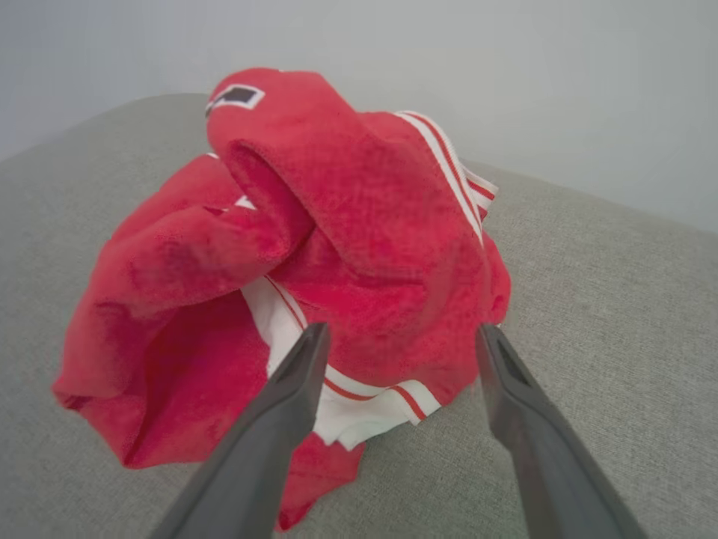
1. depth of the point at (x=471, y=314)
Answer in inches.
I'd say 6.2 in.
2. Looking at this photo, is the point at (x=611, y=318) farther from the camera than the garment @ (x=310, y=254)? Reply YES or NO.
YES.
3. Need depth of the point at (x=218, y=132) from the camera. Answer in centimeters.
10.6 cm from the camera.
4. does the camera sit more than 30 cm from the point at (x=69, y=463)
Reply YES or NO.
NO.
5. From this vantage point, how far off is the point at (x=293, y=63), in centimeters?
60.8 cm, roughly.
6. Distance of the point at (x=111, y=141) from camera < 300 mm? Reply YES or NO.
NO.
